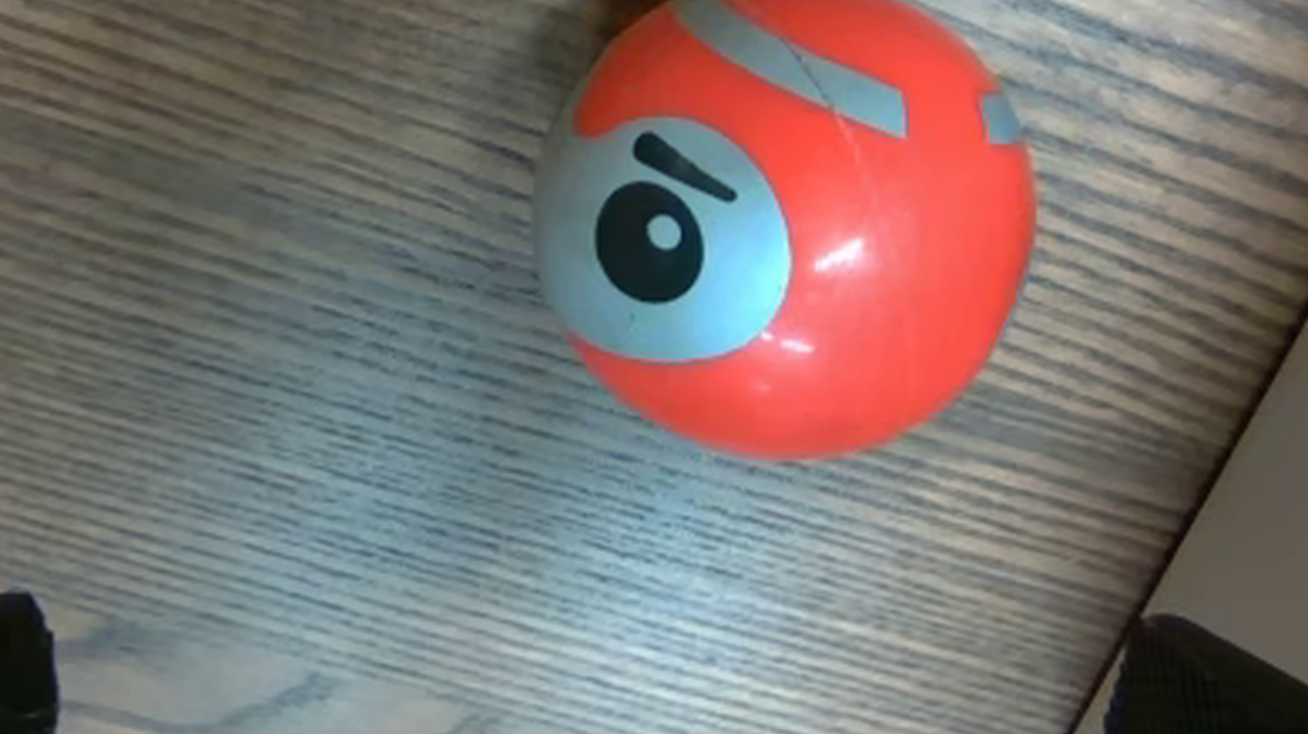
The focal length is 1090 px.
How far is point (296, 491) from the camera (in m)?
0.186
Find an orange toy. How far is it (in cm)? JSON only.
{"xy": [783, 182], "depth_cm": 10.7}
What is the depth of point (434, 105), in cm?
16.1
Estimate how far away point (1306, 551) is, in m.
0.154
